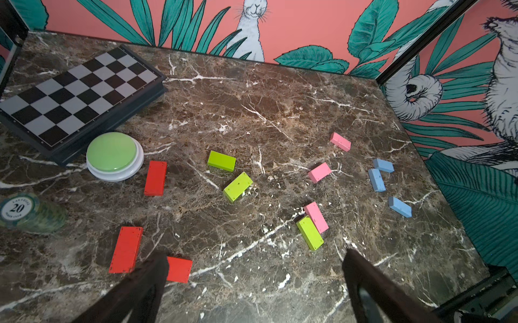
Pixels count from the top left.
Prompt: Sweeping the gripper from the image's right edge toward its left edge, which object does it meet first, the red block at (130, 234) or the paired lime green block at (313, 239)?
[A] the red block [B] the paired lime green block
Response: [B]

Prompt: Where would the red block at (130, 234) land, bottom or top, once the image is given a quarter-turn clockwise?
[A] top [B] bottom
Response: [A]

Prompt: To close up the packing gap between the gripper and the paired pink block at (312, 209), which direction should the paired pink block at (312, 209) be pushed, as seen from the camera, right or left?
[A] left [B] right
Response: [A]

